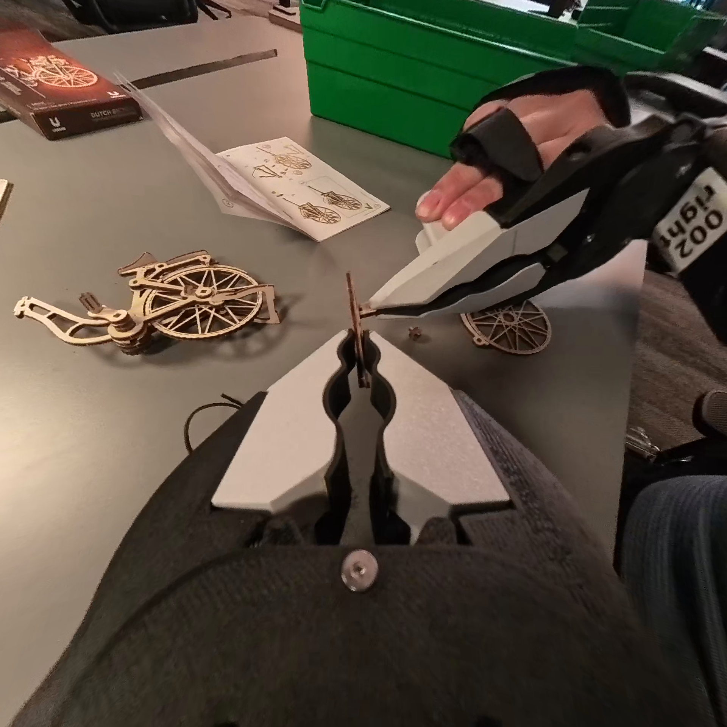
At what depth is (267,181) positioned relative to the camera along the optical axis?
0.291 meters

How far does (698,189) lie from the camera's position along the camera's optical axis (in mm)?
142

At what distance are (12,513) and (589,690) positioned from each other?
0.666 ft

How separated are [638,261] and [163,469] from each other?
426 millimetres

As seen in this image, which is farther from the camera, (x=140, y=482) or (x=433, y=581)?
(x=140, y=482)

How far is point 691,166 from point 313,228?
229 mm

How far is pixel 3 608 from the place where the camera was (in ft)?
0.378

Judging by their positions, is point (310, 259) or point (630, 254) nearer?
point (310, 259)

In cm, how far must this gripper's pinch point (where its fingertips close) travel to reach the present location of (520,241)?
8.1

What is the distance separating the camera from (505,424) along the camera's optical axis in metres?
0.185

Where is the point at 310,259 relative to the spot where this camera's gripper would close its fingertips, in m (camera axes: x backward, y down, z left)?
(-0.090, -0.067, 0.042)

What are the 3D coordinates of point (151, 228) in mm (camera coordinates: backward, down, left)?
(-236, -104, 164)

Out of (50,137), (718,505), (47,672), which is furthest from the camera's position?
(50,137)

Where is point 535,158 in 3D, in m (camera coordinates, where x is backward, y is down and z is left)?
(-0.131, -0.088, -0.074)

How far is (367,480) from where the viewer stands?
0.516 ft

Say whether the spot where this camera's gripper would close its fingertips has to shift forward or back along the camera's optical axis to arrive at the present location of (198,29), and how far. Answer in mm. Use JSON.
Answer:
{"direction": "forward", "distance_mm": 350}

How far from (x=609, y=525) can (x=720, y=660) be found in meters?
0.076

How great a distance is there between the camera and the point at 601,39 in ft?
2.156

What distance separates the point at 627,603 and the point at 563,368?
19.5 centimetres

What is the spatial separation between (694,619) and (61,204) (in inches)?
19.61

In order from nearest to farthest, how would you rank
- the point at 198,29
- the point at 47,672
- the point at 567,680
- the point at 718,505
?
the point at 567,680
the point at 47,672
the point at 718,505
the point at 198,29

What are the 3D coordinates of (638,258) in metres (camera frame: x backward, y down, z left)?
(-0.302, -0.104, -0.273)

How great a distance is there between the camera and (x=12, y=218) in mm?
222

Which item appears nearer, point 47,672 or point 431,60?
point 47,672

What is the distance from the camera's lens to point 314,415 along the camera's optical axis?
86 millimetres

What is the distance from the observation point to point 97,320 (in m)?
0.168

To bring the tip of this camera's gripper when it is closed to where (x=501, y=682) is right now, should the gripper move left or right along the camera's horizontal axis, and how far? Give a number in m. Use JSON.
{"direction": "right", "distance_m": 0.018}
